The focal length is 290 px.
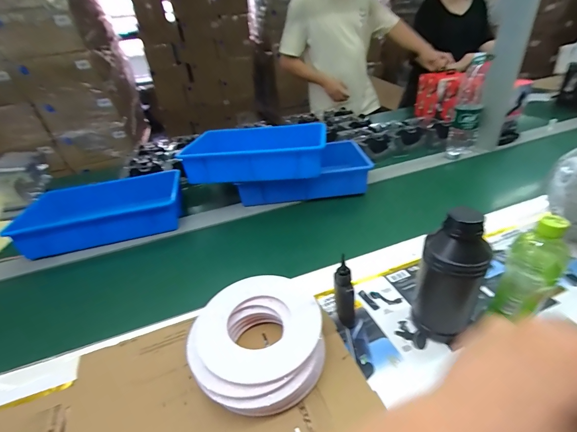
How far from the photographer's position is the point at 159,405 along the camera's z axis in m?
0.43

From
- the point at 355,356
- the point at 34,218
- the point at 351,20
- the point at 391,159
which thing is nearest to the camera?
the point at 355,356

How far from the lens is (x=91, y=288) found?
792 millimetres

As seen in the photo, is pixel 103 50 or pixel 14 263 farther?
pixel 103 50

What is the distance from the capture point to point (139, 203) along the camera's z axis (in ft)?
3.33

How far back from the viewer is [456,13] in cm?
152.6

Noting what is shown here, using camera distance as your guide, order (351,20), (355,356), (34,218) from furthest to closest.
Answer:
(351,20), (34,218), (355,356)

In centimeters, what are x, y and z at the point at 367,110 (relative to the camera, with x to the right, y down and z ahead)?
(46.8, -62.6, 173.0)

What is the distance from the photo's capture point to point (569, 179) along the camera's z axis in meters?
0.56

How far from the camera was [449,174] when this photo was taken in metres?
1.06

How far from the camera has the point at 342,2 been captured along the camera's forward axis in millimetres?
1399

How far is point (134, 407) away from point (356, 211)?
713 millimetres

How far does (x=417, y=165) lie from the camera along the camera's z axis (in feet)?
3.43

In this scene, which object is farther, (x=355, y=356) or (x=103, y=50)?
(x=103, y=50)

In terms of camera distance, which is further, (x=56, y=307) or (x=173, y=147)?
(x=173, y=147)

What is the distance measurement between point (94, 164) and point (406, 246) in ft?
7.38

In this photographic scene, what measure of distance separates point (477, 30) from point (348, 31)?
0.76 meters

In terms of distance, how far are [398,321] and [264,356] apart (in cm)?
24.2

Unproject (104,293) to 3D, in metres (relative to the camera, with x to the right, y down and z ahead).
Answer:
(-0.507, 0.215, 0.808)

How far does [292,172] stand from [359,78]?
1105 mm

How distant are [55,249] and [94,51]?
1.69 meters

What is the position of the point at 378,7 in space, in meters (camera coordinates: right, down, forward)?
(0.450, -1.039, 1.456)

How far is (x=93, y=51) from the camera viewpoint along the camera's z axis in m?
1.85
